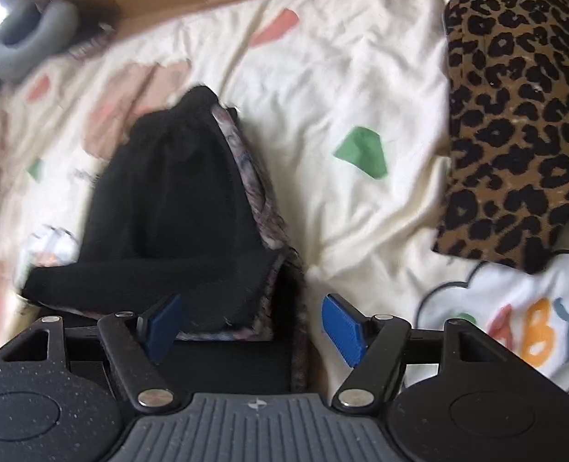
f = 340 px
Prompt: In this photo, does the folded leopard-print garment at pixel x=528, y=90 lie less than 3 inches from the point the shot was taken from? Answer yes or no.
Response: no

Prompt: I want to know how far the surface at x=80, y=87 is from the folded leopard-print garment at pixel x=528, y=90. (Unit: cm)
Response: approximately 71.1 centimeters

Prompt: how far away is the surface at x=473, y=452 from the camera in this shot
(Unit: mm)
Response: approximately 41 millimeters

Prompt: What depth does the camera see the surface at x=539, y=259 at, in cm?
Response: approximately 18.2 centimeters

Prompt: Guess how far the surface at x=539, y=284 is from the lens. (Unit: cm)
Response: approximately 19.0 centimeters

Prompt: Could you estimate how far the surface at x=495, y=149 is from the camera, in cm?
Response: approximately 21.0 centimeters

